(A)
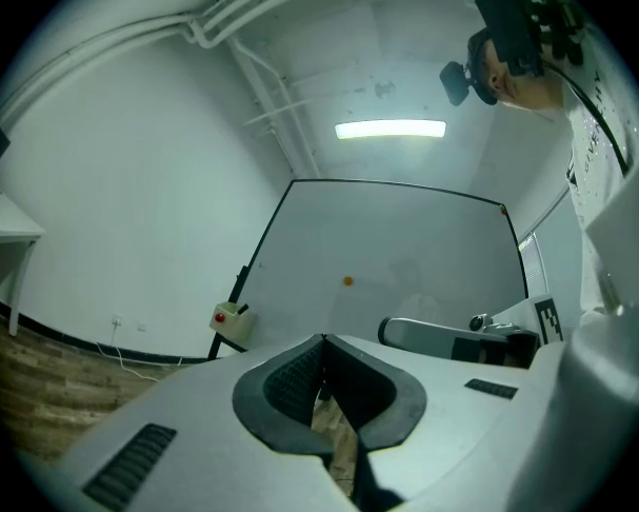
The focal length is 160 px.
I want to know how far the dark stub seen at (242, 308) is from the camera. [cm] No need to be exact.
51 cm.

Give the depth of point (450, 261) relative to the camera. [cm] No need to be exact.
52 cm.

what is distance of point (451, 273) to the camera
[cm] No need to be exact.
50 cm.

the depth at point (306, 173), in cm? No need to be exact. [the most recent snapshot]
280 cm.

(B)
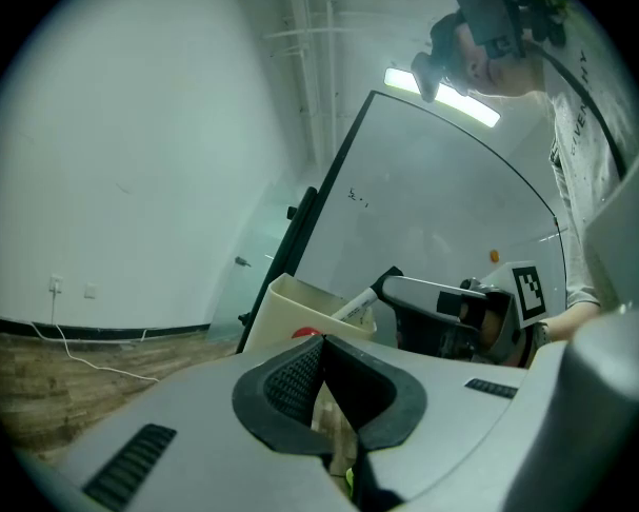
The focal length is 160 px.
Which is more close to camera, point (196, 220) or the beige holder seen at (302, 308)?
The beige holder seen at (302, 308).

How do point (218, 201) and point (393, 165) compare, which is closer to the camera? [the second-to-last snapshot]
Point (218, 201).

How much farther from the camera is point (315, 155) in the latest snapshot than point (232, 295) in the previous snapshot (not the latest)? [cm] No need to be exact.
197 cm.

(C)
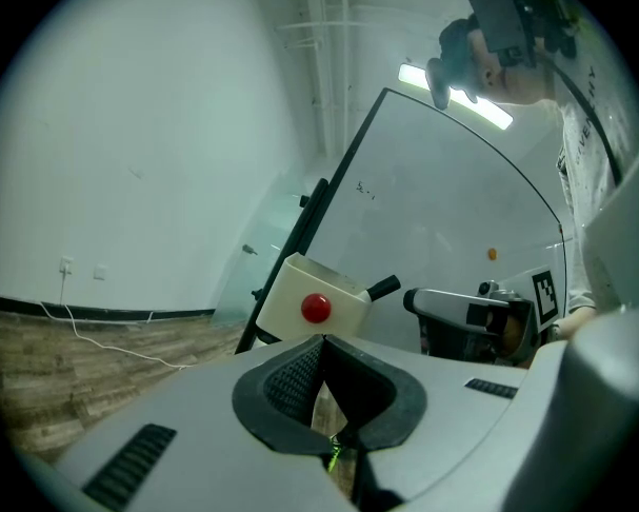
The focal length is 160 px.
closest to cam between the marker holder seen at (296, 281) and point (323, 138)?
The marker holder seen at (296, 281).

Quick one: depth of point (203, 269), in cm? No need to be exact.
153 cm.

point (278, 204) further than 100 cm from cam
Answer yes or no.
Yes.

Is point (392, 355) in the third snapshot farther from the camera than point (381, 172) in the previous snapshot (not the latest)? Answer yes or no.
No.

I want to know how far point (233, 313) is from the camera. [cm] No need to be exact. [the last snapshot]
208 cm.

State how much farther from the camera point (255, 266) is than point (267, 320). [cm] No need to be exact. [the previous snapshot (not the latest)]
216 cm.

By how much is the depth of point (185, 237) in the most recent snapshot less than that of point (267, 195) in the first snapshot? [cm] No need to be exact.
121 cm.

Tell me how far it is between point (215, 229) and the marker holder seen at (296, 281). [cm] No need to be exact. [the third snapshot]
173 cm.

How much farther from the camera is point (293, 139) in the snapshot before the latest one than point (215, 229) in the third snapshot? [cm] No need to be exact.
65 cm.

